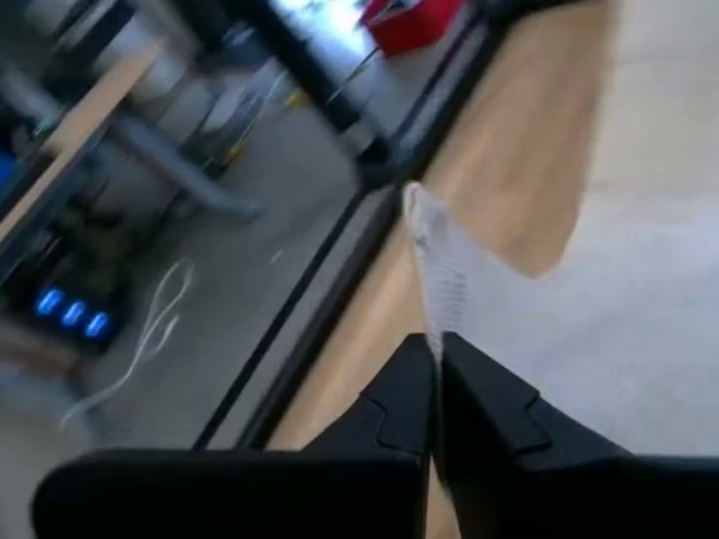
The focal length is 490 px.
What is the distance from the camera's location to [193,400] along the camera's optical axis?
180.1 centimetres

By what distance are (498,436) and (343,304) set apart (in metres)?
0.415

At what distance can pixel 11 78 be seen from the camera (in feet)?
8.795

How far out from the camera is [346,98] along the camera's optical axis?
1.684 meters

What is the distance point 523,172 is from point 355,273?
184 millimetres

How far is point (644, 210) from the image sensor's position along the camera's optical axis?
31.0 cm

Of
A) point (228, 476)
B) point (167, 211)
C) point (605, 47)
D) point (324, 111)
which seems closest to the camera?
point (228, 476)

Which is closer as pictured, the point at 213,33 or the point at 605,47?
the point at 605,47

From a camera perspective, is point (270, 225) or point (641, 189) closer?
point (641, 189)

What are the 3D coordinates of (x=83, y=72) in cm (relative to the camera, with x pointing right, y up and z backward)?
(-152.3, 108.6, -271.5)

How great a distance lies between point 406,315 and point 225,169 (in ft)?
8.866

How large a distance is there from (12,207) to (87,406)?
0.936 meters

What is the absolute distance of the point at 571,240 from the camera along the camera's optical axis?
0.341 metres

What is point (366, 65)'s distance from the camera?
101.51 inches

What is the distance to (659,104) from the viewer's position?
0.351 meters

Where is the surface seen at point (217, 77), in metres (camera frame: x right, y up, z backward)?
(-1.040, 1.418, -3.611)

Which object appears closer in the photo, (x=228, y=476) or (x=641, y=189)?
(x=228, y=476)

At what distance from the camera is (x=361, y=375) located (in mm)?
419

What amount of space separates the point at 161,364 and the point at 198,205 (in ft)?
3.579

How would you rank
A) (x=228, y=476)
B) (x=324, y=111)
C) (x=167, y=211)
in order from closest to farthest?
1. (x=228, y=476)
2. (x=324, y=111)
3. (x=167, y=211)

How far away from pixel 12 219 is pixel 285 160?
118.7 centimetres

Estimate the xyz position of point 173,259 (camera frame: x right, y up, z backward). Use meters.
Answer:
(-0.991, 0.050, -2.613)

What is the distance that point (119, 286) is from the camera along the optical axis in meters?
2.821
